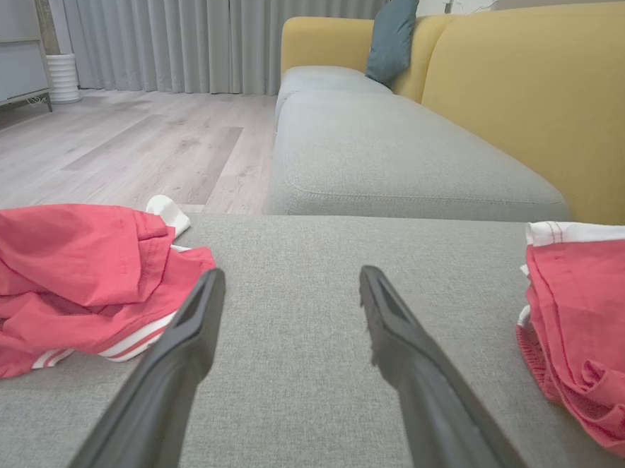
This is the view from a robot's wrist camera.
Operator: What is the depth separation between the spot at pixel [296, 402] and the yellow sofa located at [579, 85], the farther of the two (centimeters)? Digits only.
Robot: 50.8
Operator: How long would a straight line from the spot at pixel [296, 402] to the yellow sofa located at [579, 85] be (centimeters)? Digits only.
Robot: 84.5
Operator: Order the folded garment located at [615, 332] and the spot at pixel [196, 162] by distance to the camera: which is closest?
Robot: folded garment located at [615, 332]
Operator: I'd like to know the distance between the spot at pixel [543, 446] and the folded garment located at [615, 332]. Use centimeters. Digits only.
Robot: 7.6
Operator: How far away does the spot at pixel [213, 394] sit from the point where this was shot (centimeters)? Digits only.
Robot: 20.8
